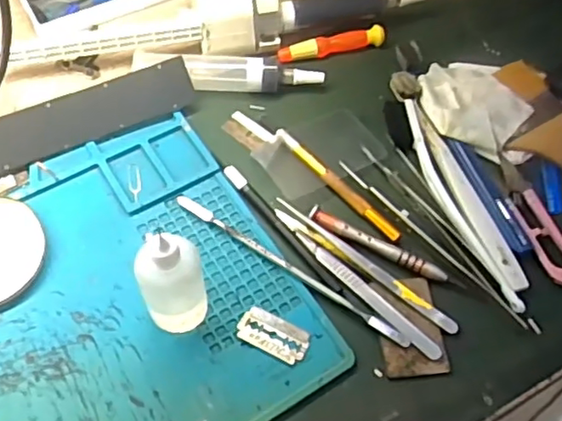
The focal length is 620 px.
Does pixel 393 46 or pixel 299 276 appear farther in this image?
pixel 393 46

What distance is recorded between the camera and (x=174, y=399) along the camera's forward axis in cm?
34.5

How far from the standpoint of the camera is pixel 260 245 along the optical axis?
39.5 cm

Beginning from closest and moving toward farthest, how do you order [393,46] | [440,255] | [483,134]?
[440,255], [483,134], [393,46]

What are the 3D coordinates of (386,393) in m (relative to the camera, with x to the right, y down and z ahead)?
(0.060, 0.104, 0.353)

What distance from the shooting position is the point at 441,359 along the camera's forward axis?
1.186 ft

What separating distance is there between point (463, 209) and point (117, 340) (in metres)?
0.236

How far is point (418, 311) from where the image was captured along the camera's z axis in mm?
376

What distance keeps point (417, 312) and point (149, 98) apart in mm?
238

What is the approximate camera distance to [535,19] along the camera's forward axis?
0.529 m

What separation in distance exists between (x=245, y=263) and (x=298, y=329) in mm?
55

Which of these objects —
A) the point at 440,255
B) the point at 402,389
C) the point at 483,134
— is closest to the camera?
the point at 402,389

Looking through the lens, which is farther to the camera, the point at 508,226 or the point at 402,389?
the point at 508,226

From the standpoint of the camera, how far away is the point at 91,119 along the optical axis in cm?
43.2

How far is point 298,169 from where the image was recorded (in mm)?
431

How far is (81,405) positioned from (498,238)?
27.4 centimetres

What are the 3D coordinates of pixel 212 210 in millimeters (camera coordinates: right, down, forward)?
(-46, 0, 414)

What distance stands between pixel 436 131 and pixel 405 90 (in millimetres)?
39

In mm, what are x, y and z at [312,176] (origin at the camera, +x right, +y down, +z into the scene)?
(22, -24, 428)

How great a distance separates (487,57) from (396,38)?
0.081m

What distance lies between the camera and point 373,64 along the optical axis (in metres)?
0.485

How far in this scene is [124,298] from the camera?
37.8cm

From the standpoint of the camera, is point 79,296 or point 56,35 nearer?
point 79,296
